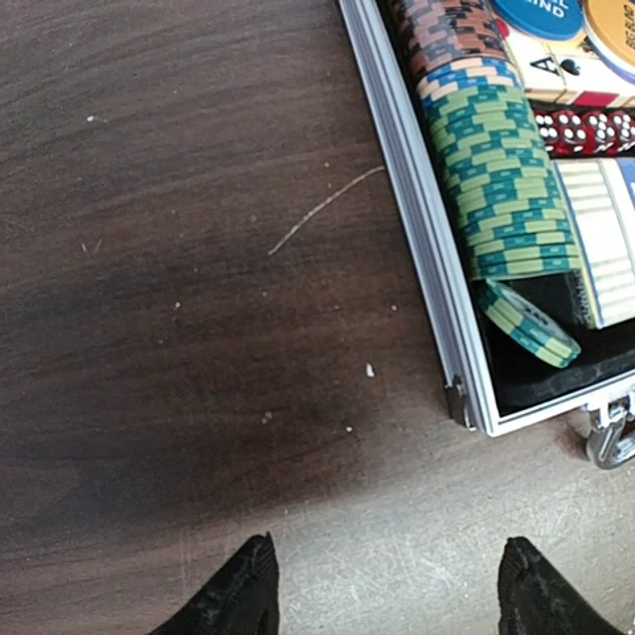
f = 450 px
the blue disc seen at [554, 20] approach depth from the gripper tips - 0.129 metres
the blue disc seen at [554, 20] left/right of gripper - Right
fingertips to the case handle - 0.107 metres
Gripper-view vertical move to the blue disc seen at [554, 20] - Up
